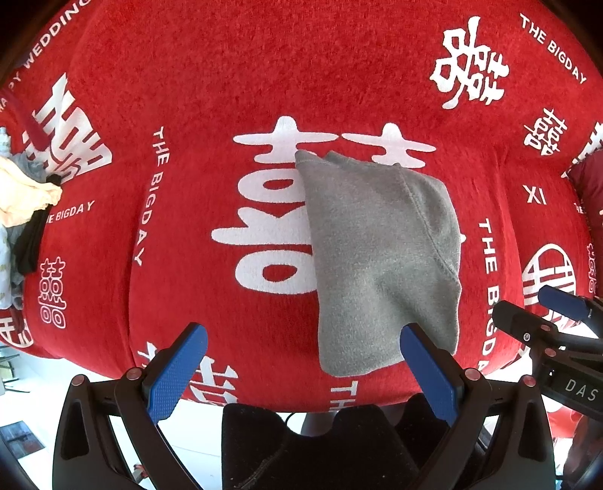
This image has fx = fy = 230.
Compare the small grey fleece garment near <380, 257> with the spot at pixel <401, 141>: which one is closer to the camera?
A) the spot at pixel <401, 141>
B) the small grey fleece garment near <380, 257>
-> B)
What's the distance to the red cloth near <226, 94> from the camera position?
A) 6.4cm
B) 30.5cm
C) 2.9cm
D) 13.9cm
-> B)
Is the camera more than 56cm away from the spot at pixel <324, 163>?
A) No
B) Yes
-> A)
So how far away from us is the spot at pixel <247, 316> in this picture?
A) 16.2cm
B) 8.3cm
C) 31.4cm
-> C)
How far does the spot at pixel <229, 65> lie from the point of view of this shot?
A) 89.7cm
B) 25.4cm
C) 38.7cm
D) 58.9cm
-> B)
